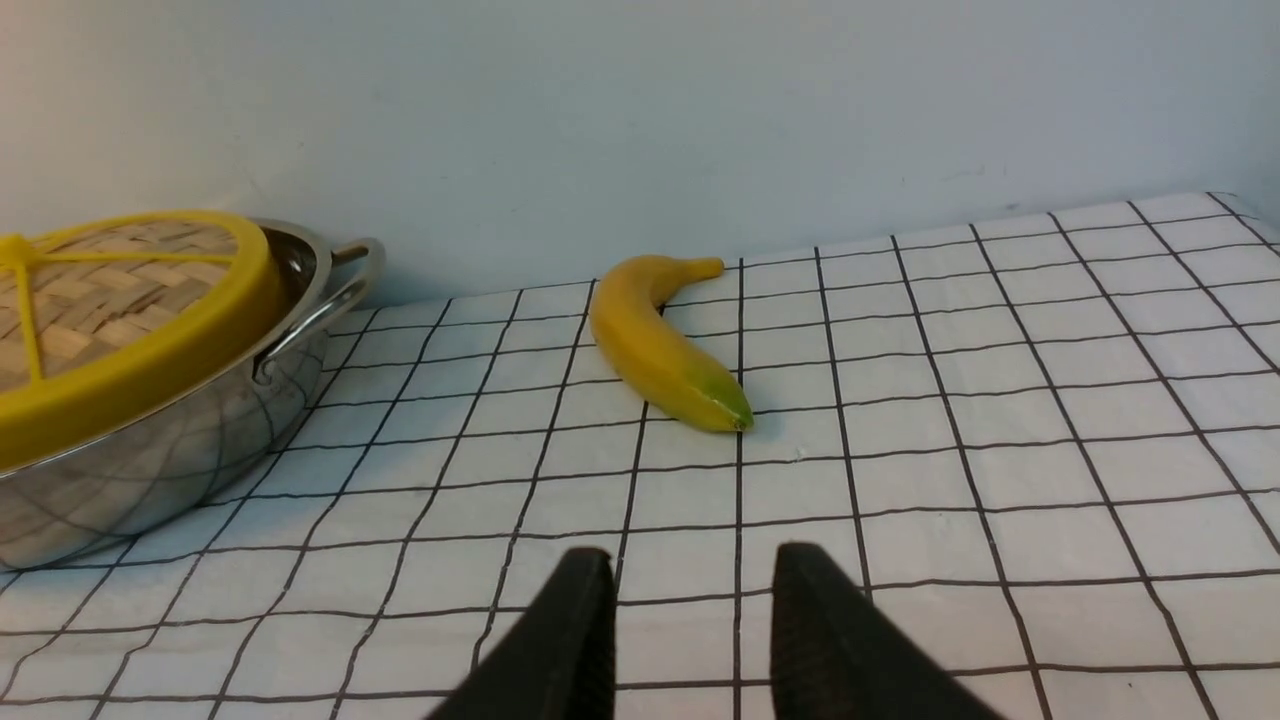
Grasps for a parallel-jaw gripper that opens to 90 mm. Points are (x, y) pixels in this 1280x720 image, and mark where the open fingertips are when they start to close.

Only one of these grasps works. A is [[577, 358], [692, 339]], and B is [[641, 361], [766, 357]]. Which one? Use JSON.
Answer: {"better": "A", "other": "finger_hits_object"}

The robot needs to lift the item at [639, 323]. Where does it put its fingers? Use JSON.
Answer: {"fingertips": [[561, 361], [707, 335]]}

